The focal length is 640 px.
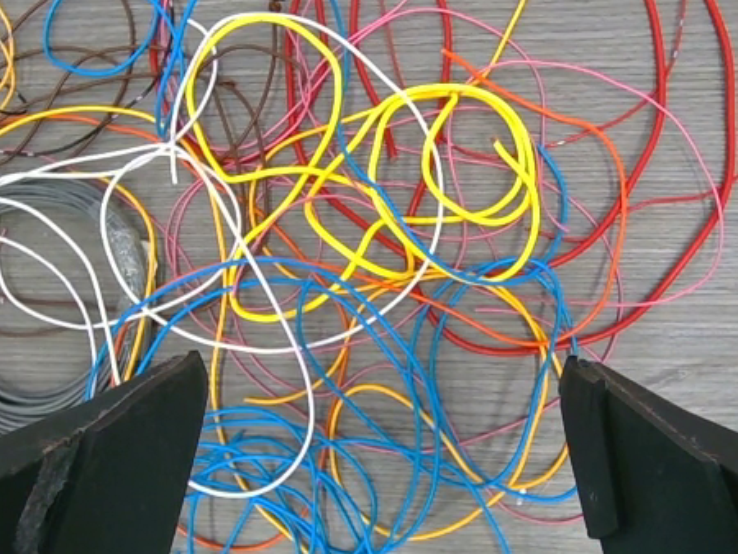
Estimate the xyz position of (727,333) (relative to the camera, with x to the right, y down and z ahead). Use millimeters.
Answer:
(152, 24, 264)

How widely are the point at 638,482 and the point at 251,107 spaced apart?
245mm

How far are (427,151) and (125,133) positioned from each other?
15.5 cm

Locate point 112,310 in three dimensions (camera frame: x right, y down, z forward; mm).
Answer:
(-116, 15, 295)

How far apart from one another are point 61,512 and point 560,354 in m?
0.219

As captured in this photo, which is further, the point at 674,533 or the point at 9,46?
the point at 9,46

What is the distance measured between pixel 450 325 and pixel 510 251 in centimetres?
4.2

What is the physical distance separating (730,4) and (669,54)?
3.6 centimetres

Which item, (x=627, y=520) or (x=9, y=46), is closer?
(x=627, y=520)

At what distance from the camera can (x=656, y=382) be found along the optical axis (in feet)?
0.866

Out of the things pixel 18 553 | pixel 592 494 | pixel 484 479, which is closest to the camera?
pixel 18 553

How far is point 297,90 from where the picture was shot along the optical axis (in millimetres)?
299

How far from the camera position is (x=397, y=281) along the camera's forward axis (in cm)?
27.9

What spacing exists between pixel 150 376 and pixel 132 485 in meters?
0.024

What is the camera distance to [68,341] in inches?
11.63

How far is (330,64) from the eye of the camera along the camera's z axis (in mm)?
294

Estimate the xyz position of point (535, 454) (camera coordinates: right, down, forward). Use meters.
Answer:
(0.070, 0.075, 0.265)

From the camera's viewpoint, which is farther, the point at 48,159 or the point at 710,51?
the point at 48,159

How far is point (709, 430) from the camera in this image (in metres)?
0.096

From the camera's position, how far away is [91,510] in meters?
0.096

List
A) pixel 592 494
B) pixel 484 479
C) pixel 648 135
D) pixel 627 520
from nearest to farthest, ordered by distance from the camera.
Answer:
pixel 627 520
pixel 592 494
pixel 484 479
pixel 648 135

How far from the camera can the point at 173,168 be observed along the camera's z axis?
288 mm

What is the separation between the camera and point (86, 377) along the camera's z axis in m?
0.286
